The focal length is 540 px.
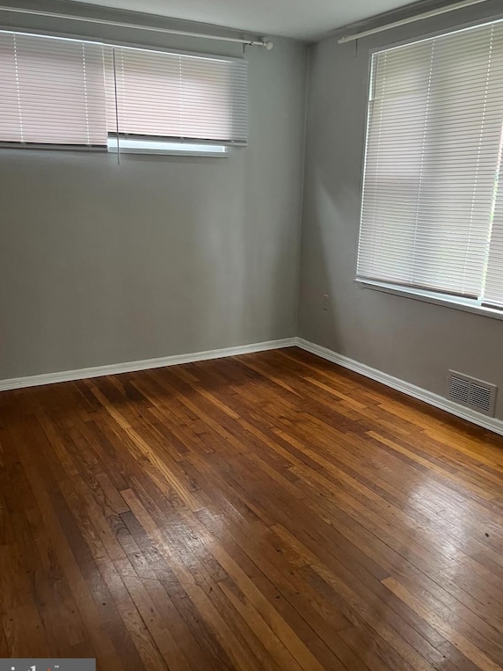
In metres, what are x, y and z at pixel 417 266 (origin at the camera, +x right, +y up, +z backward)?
(1.11, 0.46, -3.63)

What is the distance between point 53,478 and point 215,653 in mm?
1303

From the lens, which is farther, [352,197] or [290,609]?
[352,197]

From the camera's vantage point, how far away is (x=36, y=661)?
64.1 inches

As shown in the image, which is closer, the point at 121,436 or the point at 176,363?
the point at 121,436

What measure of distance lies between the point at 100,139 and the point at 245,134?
3.80 ft

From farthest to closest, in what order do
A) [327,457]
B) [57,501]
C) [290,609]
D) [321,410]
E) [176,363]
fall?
[176,363]
[321,410]
[327,457]
[57,501]
[290,609]

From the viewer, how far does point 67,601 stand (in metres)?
1.86

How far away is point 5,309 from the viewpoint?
3607 millimetres

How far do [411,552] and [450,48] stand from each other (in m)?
2.81

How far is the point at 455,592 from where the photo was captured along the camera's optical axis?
6.43 feet

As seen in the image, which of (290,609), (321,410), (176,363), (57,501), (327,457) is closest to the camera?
(290,609)

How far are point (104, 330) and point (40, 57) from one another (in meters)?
1.82

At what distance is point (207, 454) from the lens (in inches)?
115

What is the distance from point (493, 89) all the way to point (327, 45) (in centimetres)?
164

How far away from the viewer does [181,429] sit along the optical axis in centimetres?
319

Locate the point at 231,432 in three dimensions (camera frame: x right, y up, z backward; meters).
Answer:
(-0.11, -0.56, -3.18)

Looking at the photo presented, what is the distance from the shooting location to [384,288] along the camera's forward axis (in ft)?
12.7

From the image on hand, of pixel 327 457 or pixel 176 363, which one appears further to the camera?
pixel 176 363

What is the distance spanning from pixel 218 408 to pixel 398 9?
2803 millimetres

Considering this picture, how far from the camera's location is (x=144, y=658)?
1.65 m

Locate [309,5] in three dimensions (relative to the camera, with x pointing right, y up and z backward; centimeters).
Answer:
(36, 206, -335)

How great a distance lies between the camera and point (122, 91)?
12.0ft
